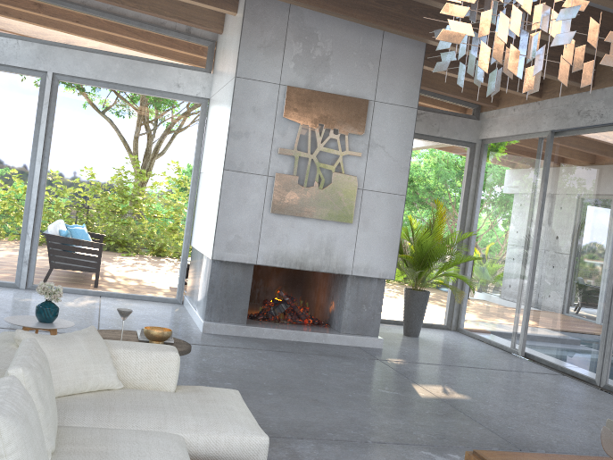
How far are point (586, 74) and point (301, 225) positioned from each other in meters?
5.59

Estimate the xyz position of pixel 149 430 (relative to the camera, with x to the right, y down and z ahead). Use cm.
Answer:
(-73, 93, 370)

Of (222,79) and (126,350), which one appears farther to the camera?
(222,79)

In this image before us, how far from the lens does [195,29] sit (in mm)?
10207

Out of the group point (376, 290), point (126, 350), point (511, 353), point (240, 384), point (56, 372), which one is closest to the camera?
point (56, 372)

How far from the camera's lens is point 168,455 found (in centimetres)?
326

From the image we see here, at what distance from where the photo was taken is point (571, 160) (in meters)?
9.10

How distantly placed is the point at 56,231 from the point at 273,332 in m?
3.31

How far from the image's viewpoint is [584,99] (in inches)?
343

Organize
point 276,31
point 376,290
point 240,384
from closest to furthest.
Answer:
point 240,384 < point 276,31 < point 376,290

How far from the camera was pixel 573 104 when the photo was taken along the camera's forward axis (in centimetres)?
894

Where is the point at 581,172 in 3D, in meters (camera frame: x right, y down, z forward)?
(3.10, -0.64, 8.87)

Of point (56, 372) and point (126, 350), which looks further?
point (126, 350)

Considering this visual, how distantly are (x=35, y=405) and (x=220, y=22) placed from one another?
766cm

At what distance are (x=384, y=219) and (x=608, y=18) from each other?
303 centimetres

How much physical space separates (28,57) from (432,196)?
18.4ft

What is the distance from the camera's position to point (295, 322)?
895cm

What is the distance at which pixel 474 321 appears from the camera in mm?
10760

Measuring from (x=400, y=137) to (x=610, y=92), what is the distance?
7.37 feet

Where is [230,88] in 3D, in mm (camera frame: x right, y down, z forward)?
(-806, -1499, 8424)

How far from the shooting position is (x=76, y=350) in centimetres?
406

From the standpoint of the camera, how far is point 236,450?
3.77m
